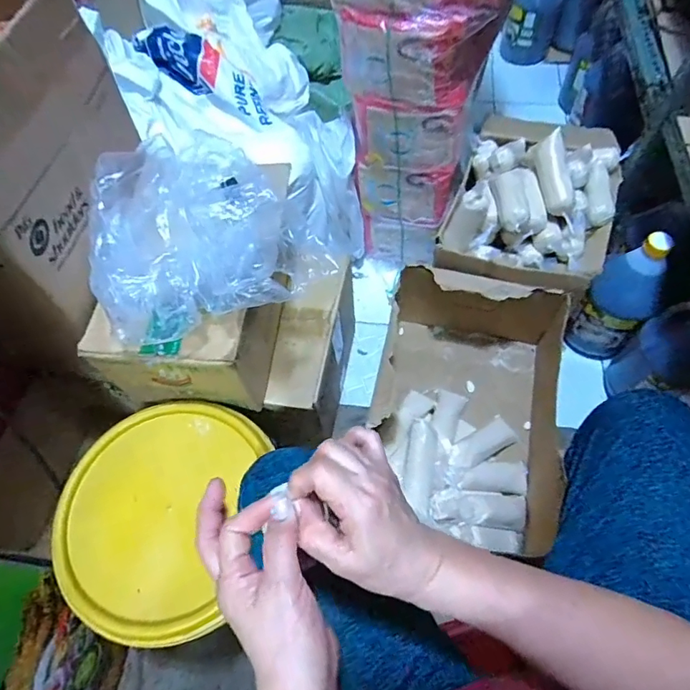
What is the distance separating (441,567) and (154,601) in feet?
1.360

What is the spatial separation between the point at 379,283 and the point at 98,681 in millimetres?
883

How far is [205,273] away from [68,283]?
184 mm

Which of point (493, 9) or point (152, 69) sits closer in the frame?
point (493, 9)

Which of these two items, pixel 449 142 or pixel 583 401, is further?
pixel 583 401

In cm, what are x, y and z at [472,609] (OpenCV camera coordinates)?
(8.4, 17.4, 31.2)

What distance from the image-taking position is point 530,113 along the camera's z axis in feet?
4.644

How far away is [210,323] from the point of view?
59.1 centimetres

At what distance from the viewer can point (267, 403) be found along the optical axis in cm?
71.4

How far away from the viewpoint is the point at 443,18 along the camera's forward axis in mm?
692

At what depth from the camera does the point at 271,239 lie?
584 mm

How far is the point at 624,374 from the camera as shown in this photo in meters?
0.915

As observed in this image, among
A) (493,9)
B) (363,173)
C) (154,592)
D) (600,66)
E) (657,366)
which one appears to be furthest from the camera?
(600,66)

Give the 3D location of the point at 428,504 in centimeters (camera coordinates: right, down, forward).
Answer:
(13.6, 26.0, 77.2)

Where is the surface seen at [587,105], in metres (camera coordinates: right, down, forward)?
(0.623, -0.616, 1.219)

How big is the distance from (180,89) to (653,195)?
89.8 cm

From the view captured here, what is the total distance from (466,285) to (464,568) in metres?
0.604

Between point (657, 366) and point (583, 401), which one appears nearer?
point (657, 366)

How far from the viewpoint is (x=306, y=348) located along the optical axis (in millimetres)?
752

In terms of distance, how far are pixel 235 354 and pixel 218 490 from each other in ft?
0.779

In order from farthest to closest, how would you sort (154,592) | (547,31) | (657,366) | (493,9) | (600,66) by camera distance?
(547,31), (600,66), (657,366), (493,9), (154,592)

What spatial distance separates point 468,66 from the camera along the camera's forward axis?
774 millimetres

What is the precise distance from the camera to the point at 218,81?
88.7 centimetres
